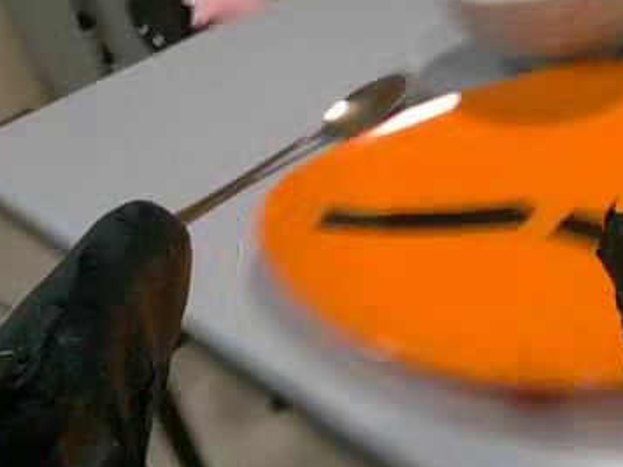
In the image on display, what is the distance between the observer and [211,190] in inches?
15.71

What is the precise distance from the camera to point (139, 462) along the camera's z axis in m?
0.081

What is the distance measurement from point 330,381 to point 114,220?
0.174 metres

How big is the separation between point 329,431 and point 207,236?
0.141 meters

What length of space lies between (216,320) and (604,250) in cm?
21.6

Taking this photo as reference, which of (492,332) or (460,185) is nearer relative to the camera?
(492,332)

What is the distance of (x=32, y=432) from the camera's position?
6.3 cm

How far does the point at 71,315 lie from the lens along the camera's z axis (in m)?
0.073

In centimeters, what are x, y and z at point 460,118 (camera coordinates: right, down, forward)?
(8.1, -6.2, 37.4)

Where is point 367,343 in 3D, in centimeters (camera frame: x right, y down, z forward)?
(2.1, 3.8, 25.7)

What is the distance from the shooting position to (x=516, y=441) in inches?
8.61

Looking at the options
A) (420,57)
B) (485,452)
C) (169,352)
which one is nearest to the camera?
(169,352)

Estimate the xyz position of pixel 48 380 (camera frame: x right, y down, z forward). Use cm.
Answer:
(-2.3, 1.3, 6.7)

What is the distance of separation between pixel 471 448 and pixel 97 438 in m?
0.171

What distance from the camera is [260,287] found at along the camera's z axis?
12.19 inches

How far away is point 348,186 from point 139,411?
0.885ft

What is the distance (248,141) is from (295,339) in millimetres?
194

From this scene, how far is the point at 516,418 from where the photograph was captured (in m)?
0.224

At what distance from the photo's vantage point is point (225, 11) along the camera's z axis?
945 millimetres

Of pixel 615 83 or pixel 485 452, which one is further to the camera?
pixel 615 83

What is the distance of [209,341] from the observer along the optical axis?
11.47 inches

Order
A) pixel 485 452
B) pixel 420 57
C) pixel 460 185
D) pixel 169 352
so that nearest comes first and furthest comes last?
pixel 169 352
pixel 485 452
pixel 460 185
pixel 420 57

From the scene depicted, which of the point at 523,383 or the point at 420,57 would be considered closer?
the point at 523,383
